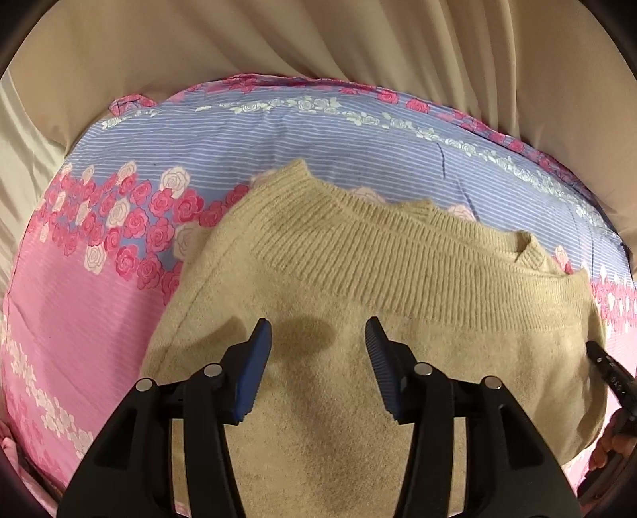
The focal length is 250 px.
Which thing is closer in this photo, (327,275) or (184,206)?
(327,275)

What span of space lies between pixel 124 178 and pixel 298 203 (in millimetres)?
229

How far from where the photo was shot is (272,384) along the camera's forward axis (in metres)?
0.133

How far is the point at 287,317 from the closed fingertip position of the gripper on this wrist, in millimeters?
25

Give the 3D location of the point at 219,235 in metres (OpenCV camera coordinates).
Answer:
(-0.063, -0.016, 0.149)

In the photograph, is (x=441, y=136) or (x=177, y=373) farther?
(x=441, y=136)

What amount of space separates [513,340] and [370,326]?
0.146m

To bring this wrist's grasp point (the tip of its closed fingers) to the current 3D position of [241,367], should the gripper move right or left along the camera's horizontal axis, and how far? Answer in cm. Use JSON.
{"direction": "left", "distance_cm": 2.7}

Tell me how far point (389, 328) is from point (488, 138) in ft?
1.202

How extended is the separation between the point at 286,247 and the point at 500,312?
0.590 ft

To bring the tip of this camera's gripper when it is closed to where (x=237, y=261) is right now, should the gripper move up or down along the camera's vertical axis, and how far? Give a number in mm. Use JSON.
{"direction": "up", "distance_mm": 34}

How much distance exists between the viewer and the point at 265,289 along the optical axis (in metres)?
0.154

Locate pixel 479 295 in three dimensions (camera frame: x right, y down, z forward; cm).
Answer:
(12.9, 2.8, 16.4)

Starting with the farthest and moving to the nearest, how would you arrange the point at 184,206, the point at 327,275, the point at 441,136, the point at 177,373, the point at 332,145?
1. the point at 441,136
2. the point at 332,145
3. the point at 184,206
4. the point at 327,275
5. the point at 177,373

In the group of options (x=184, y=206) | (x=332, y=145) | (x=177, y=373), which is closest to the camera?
(x=177, y=373)

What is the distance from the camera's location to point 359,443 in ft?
0.376

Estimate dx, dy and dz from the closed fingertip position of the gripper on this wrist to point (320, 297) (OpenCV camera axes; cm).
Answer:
(0.2, -1.1, 2.3)

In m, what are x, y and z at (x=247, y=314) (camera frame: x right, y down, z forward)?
(-0.043, 0.033, 0.144)

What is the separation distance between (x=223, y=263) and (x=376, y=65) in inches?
12.70

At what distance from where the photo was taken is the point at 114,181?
0.702 ft

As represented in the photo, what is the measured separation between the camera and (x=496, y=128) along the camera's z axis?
0.911 ft

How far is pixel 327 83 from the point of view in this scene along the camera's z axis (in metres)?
0.303

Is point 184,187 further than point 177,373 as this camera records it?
Yes

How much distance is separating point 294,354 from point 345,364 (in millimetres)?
31

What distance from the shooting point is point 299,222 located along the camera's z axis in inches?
6.76

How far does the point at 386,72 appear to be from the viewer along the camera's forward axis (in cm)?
26.0

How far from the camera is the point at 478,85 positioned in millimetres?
215
